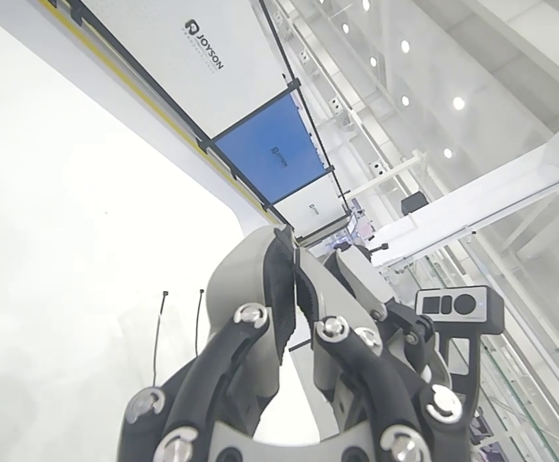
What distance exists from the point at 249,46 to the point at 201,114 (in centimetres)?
67.6

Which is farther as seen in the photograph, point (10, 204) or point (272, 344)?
point (10, 204)

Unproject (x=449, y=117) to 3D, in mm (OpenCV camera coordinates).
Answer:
(2440, -1614, 4267)

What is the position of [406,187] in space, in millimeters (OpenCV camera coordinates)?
(2141, -712, 4957)

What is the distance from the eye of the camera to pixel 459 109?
401.9 cm

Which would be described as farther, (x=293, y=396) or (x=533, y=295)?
(x=533, y=295)

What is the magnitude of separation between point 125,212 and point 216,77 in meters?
2.34

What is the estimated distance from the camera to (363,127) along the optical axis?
5361 mm

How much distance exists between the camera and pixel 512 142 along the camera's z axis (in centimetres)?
340.3

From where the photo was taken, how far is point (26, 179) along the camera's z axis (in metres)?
0.30

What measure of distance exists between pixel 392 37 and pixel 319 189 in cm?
292.4

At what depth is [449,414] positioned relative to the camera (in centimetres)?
6.6

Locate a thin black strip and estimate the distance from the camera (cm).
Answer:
[199, 322], 41.7 cm

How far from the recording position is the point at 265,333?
8.6 centimetres

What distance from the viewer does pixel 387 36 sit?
4846 mm

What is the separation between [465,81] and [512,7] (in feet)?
2.81

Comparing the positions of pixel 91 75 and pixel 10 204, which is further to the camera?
pixel 91 75

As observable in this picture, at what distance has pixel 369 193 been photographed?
494.8 cm
